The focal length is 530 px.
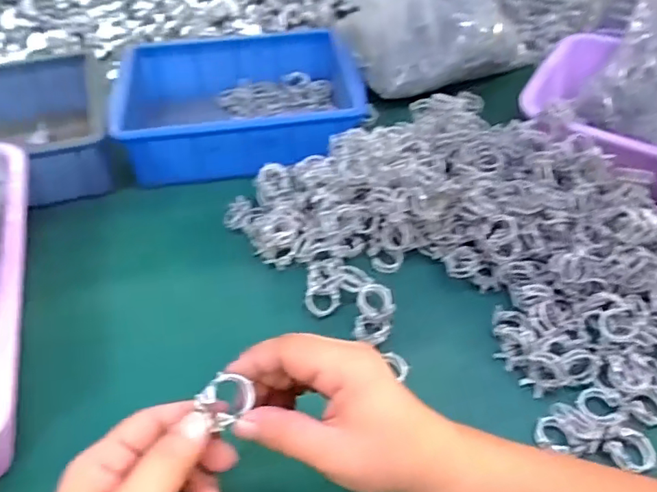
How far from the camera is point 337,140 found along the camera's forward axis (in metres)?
0.496

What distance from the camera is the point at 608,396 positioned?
1.202ft

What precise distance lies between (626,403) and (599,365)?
0.095 feet

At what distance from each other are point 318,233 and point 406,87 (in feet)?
0.789

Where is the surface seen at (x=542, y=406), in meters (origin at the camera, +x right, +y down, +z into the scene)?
(0.148, 0.111, 0.362)

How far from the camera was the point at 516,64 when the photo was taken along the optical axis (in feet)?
2.105

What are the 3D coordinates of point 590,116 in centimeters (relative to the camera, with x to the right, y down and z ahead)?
(26.2, -13.0, 52.6)

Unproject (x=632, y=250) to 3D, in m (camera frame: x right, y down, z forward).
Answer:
(0.232, 0.003, 0.402)

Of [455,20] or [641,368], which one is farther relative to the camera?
[455,20]

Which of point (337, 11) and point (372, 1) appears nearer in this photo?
point (372, 1)

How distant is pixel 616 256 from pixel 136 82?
519 millimetres

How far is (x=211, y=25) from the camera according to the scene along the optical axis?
2.261ft

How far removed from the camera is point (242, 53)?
0.610 m

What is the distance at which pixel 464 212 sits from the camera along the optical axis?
1.431ft

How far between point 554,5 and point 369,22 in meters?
0.239

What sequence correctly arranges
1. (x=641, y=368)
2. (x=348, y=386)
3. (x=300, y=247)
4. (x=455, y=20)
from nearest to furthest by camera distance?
(x=348, y=386)
(x=641, y=368)
(x=300, y=247)
(x=455, y=20)

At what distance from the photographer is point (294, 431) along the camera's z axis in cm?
26.9

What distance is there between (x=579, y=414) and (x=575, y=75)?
38.0 cm

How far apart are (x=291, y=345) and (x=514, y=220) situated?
23.3 cm

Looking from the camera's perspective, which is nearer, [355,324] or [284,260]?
[355,324]

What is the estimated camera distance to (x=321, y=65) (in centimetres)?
62.6

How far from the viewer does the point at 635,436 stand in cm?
34.8

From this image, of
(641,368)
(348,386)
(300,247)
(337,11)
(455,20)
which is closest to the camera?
(348,386)
